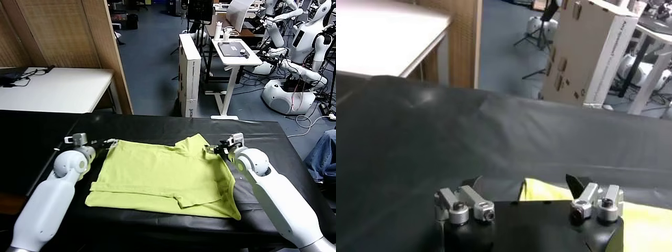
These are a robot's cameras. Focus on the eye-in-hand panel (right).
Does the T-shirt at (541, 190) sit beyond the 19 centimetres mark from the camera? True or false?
true

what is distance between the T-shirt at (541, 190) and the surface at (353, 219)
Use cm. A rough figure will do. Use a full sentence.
The 3D distance between the T-shirt at (541, 190) and the surface at (353, 219) comes to 19 centimetres.

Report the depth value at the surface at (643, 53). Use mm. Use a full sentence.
The surface at (643, 53) lies at roughly 2013 millimetres from the camera.

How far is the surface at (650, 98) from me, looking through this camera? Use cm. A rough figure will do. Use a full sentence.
From the viewpoint of this photo, the surface at (650, 98) is 242 centimetres away.

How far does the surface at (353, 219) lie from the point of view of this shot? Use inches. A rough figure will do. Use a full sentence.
The distance between the lens and the surface at (353, 219) is 8 inches.

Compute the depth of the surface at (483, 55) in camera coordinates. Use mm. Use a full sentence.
The depth of the surface at (483, 55) is 2764 millimetres.

